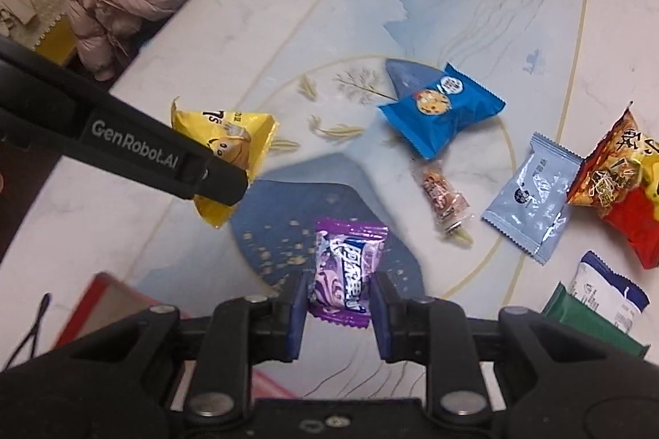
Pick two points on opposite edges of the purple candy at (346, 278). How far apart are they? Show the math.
Real size ≈ 3.7 cm
Edges: (342, 325), (352, 222)
Size in pixels = sqrt((352 - 342)^2 + (325 - 222)^2) = 103 px
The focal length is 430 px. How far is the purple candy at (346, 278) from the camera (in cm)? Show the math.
Distance from the camera = focal length * real size / size in pixels = 430 * 3.7 / 103 = 15.4 cm
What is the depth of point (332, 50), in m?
0.426
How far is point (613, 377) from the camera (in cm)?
5.6
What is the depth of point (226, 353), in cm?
7.2
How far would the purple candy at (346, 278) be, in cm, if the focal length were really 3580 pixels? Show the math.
Distance from the camera = focal length * real size / size in pixels = 3580 * 3.7 / 103 = 128.6 cm
